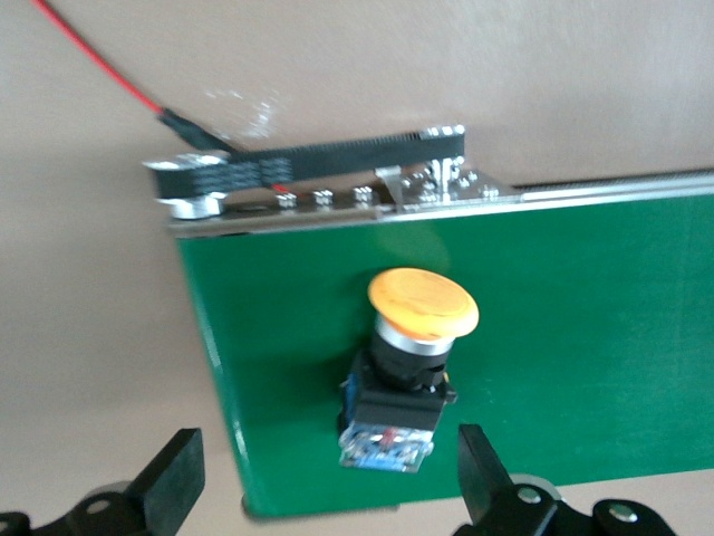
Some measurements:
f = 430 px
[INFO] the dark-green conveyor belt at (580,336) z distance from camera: 186 mm
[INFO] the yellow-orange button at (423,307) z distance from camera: 156 mm
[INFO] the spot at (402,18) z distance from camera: 194 mm
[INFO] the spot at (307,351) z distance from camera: 180 mm
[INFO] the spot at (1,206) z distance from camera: 215 mm
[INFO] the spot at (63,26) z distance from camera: 185 mm
